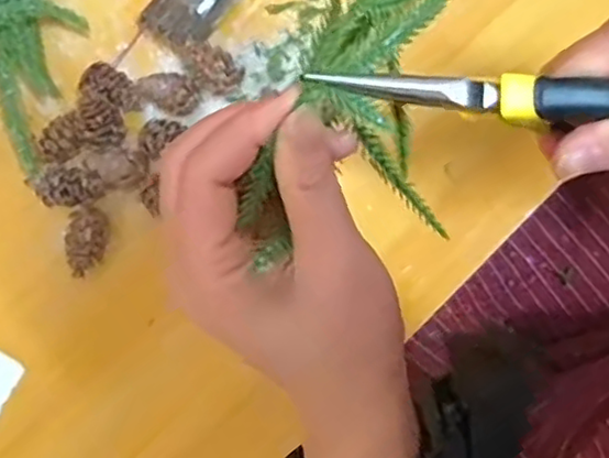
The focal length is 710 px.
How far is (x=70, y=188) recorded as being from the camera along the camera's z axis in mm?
405

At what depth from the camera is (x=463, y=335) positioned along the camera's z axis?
1.549 ft

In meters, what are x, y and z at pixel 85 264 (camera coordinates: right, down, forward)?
(-0.116, 0.017, 0.406)

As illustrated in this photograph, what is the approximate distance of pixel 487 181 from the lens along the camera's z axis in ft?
1.267

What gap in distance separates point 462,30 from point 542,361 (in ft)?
0.698

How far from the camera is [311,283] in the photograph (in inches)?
9.06

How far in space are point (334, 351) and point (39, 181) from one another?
0.800 ft

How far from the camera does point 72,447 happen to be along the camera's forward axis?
0.414 m

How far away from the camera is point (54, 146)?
41.0 centimetres

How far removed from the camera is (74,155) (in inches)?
16.36

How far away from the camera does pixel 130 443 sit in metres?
0.409

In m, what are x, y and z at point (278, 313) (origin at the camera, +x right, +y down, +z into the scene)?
(-0.007, 0.026, 0.231)

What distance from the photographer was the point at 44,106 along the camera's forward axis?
0.431 meters

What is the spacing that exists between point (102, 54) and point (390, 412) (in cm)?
28.8

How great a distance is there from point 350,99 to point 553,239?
0.267 meters

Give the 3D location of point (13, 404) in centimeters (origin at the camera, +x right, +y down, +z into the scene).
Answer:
(-15.3, 9.1, 42.1)

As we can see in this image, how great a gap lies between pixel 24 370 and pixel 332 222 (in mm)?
261

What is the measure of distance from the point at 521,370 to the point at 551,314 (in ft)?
0.131
